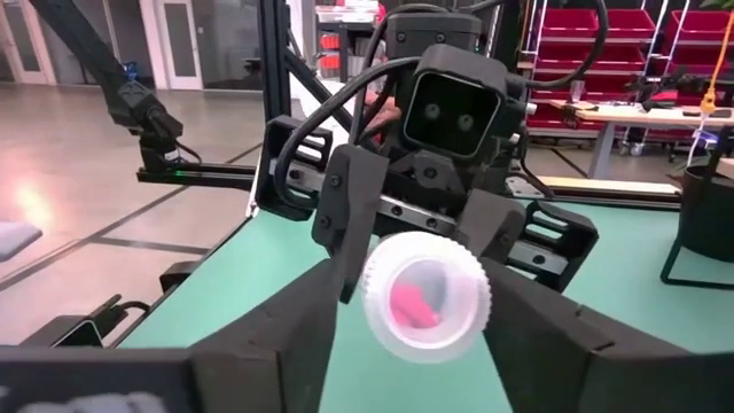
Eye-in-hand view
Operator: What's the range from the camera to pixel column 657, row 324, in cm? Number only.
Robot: 35.4
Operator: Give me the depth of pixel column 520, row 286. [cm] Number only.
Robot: 8.4
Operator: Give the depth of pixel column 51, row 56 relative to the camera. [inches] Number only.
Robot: 190.4
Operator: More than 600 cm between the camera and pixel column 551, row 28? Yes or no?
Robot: No.
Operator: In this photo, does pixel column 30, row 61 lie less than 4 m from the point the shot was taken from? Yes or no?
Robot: No.
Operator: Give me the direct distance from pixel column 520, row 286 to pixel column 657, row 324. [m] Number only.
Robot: 0.376
